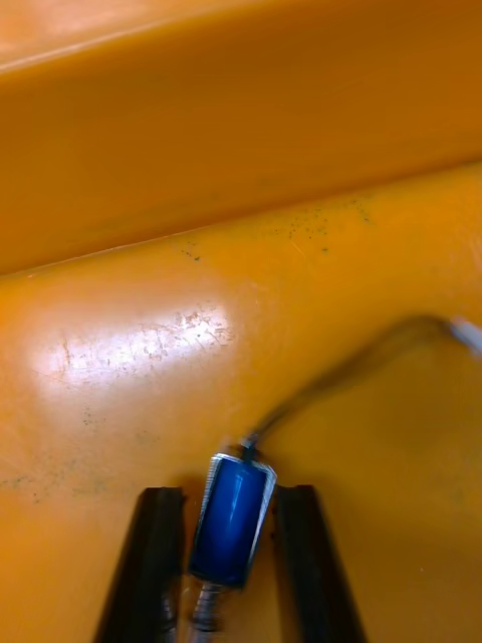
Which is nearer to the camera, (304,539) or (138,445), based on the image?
(304,539)

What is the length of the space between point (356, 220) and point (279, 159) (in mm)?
36

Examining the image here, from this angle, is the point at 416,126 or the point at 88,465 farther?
the point at 88,465

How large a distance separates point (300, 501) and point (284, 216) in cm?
7.9

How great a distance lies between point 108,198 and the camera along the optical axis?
9.6 centimetres

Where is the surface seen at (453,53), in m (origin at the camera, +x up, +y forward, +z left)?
(0.048, 0.073, -0.042)

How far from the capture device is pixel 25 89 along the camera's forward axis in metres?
0.061

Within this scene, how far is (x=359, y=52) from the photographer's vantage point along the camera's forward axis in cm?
6.8

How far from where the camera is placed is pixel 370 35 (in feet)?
0.215

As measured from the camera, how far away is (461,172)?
0.117m

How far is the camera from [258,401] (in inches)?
4.46

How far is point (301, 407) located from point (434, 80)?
3.29 inches

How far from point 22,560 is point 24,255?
0.089 m

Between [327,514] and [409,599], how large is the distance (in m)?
0.029

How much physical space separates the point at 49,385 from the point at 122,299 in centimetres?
3.4

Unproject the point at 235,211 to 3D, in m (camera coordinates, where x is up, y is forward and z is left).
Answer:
(0.030, 0.117, -0.001)

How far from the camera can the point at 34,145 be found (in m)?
0.073

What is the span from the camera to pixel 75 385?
4.70 inches

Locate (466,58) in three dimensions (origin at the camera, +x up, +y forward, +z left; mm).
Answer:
(49, 75, -45)

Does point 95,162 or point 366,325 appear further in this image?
point 366,325

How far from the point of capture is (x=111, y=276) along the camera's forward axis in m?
0.123
